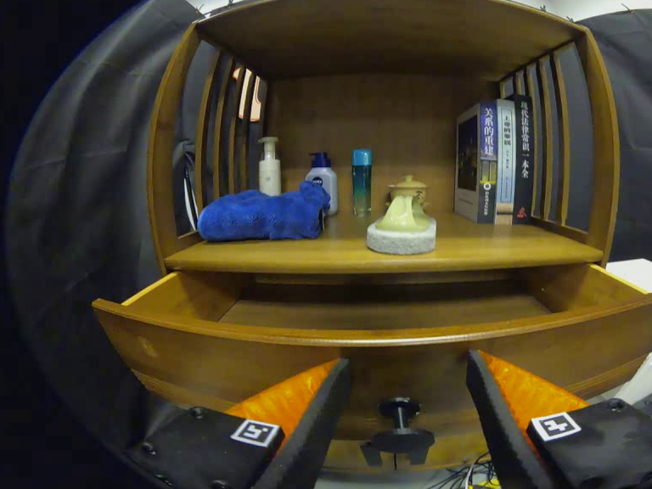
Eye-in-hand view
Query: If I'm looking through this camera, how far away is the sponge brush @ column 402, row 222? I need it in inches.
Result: Roughly 10.9 in.
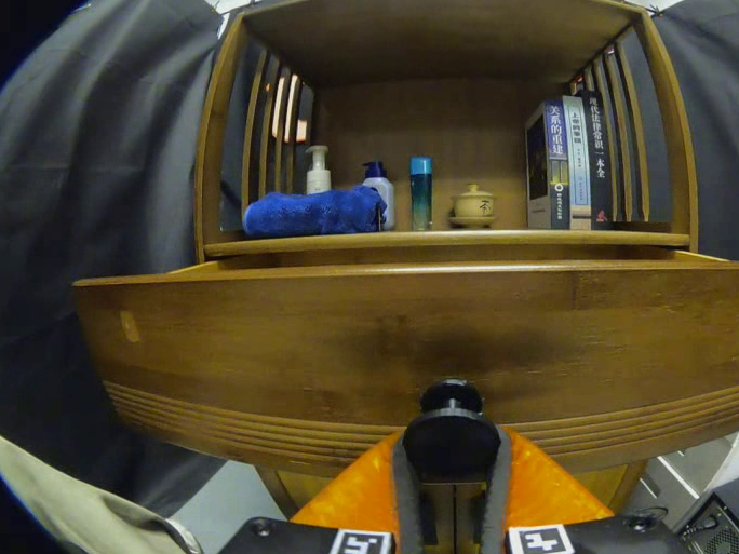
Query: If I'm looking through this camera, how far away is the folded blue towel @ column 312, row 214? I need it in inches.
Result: Roughly 16.8 in.
